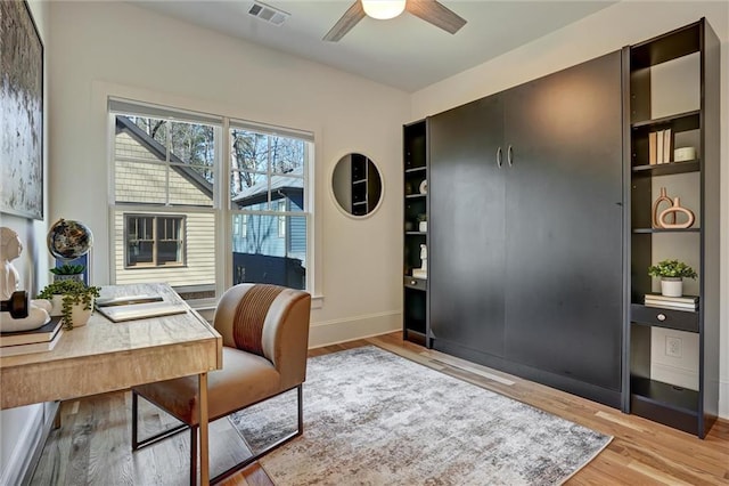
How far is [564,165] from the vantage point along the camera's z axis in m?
2.69

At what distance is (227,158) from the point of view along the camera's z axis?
3.26m

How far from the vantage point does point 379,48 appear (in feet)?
11.4

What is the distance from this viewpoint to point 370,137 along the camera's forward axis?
13.8 ft

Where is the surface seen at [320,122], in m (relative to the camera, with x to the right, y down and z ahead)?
(-0.44, -1.20, 3.81)

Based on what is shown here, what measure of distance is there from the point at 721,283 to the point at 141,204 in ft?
13.0

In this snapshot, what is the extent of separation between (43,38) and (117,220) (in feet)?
3.93

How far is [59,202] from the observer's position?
2580 millimetres

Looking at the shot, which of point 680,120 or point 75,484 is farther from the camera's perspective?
point 680,120

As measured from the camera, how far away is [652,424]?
2.21 m

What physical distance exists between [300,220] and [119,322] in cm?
240

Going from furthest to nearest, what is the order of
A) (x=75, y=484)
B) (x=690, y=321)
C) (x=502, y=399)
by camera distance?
(x=502, y=399), (x=690, y=321), (x=75, y=484)

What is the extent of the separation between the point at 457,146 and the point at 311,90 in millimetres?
1527

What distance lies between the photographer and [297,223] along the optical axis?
376 centimetres

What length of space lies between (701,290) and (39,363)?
9.53ft

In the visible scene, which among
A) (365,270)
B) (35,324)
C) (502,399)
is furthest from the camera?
(365,270)

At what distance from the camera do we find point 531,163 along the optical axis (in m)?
2.87

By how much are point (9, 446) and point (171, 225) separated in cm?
183

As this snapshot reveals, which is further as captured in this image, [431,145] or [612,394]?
[431,145]

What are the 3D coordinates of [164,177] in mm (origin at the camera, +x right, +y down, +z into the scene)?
(-1589, -521, 3039)

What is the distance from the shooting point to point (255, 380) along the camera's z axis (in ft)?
5.79

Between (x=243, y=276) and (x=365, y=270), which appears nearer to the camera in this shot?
(x=243, y=276)

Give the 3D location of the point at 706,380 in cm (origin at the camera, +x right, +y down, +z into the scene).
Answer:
(189, 76, 211)
